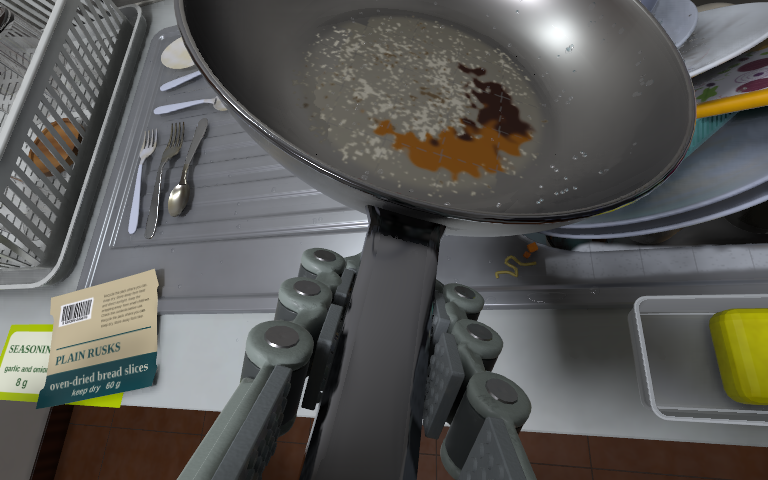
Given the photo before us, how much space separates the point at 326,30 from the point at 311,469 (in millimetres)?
267

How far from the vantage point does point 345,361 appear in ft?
0.36

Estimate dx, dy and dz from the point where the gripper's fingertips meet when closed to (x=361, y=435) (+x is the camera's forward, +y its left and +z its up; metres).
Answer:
(-0.050, 0.006, -0.028)

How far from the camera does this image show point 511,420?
0.09 metres

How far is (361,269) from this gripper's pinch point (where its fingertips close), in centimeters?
2.4

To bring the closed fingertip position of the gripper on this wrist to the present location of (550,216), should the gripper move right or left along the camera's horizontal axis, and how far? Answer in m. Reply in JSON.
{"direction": "right", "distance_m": 0.061}

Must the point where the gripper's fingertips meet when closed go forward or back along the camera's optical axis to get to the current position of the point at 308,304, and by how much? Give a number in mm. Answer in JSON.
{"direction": "back", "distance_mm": 42}

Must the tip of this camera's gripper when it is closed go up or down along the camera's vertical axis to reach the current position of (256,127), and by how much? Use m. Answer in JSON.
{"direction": "up", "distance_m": 0.061}

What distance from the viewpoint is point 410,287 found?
12.7cm

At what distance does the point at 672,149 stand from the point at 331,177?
164 mm

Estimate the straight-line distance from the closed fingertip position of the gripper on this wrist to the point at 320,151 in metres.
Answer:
0.10

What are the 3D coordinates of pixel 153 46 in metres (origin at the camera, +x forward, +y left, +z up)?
(0.598, 0.345, 0.290)

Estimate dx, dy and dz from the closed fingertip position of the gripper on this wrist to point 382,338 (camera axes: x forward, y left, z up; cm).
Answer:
(-3.4, 0.1, -0.9)

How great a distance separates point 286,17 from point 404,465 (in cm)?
26.7

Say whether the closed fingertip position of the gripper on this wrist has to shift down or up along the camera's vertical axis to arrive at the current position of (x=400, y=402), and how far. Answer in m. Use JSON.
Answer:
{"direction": "down", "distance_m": 0.023}

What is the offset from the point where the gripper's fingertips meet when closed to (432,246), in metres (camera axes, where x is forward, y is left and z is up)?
(-0.008, -0.016, 0.017)

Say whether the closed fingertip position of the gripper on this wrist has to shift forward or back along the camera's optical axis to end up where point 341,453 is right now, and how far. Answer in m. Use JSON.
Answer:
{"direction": "back", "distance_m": 0.053}

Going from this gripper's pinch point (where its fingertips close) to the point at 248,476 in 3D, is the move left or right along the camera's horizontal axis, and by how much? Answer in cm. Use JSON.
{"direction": "left", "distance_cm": 2.3}

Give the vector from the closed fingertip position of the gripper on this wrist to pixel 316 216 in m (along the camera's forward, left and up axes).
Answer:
(0.270, 0.072, 0.044)

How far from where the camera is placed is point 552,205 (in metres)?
0.21
